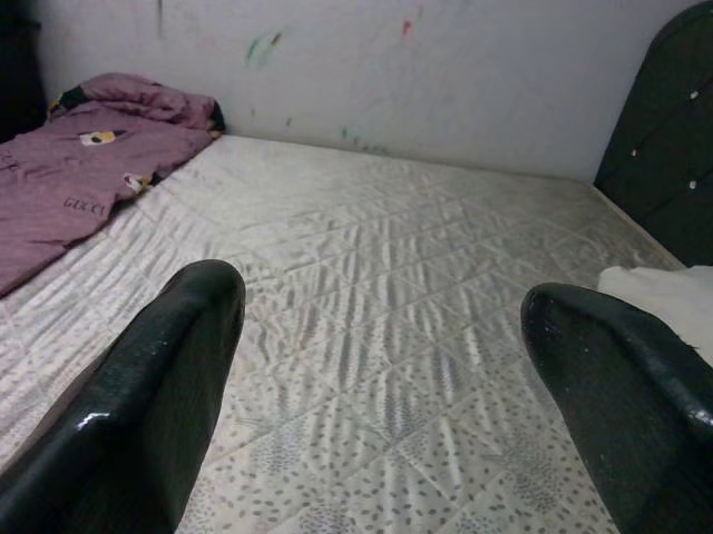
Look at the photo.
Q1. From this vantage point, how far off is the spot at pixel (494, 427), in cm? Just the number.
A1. 58.7

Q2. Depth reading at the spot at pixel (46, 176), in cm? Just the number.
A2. 101.2

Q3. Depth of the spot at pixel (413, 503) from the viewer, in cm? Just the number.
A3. 48.5

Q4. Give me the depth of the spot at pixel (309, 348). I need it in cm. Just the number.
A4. 66.9

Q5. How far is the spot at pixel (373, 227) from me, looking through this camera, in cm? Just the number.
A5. 103.8

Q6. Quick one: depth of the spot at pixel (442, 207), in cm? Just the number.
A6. 118.9

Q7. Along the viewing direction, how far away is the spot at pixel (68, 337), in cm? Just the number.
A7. 63.4

